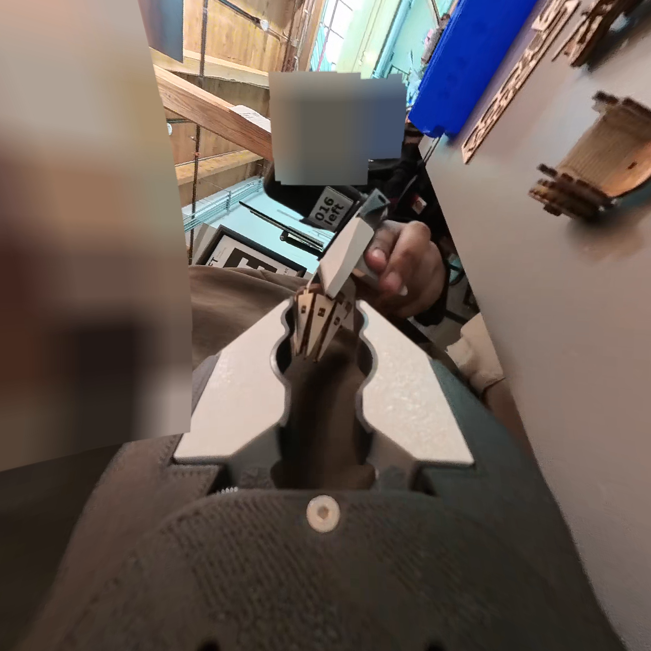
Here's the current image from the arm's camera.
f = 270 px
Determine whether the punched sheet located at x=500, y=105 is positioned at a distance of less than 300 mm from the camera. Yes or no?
No
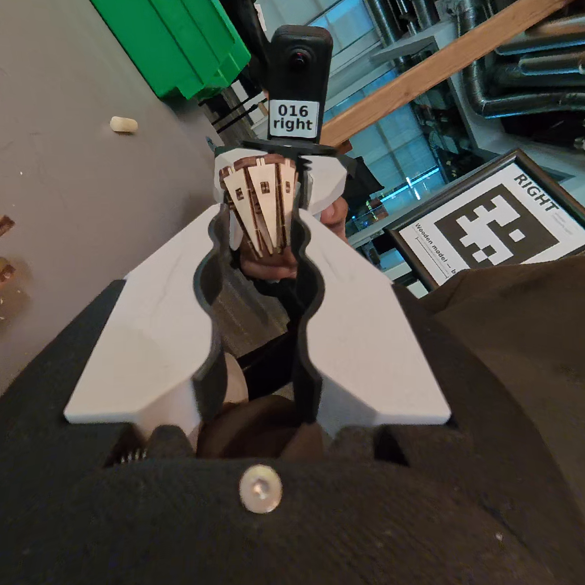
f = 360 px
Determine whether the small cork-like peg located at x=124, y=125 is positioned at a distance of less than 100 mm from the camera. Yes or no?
No
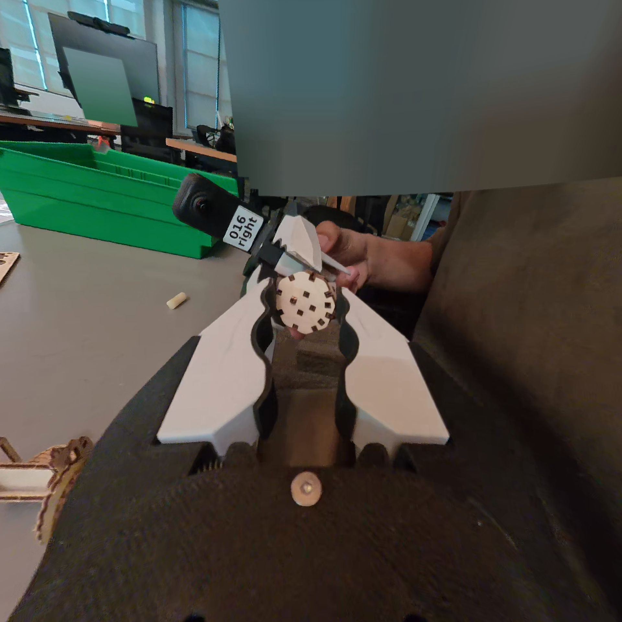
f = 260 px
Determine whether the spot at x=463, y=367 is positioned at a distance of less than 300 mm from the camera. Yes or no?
Yes
